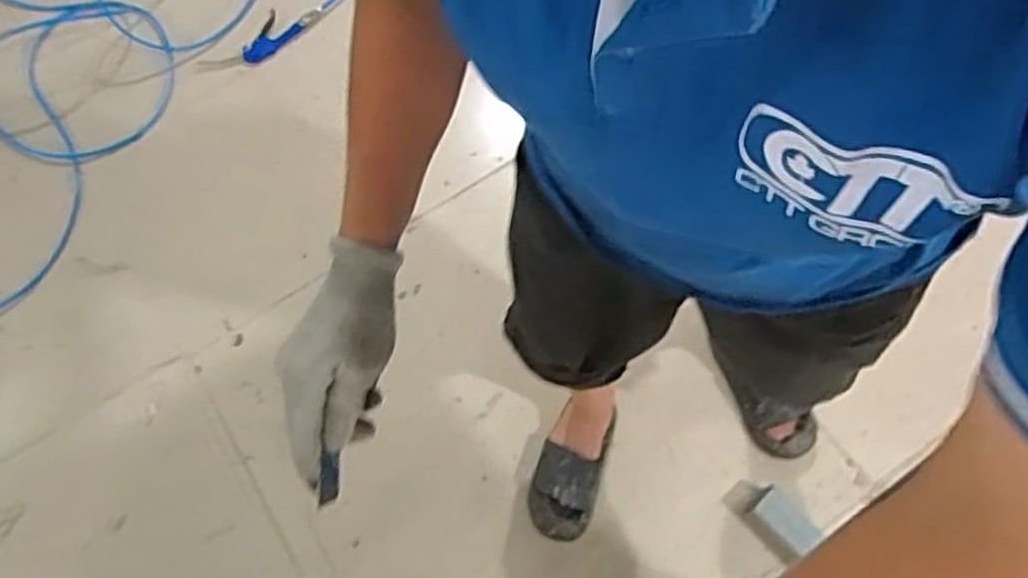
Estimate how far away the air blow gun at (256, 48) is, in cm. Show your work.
Edge pixels: (196, 67), (325, 15)
Physical size ~ 30.1 cm
Apparent size = sqrt((325 - 196)**2 + (67 - 15)**2) = 139 px
Focal length ~ 760 px
Depth = focal length * physical size / apparent size = 760 * 30.1 / 139 = 164.6 cm
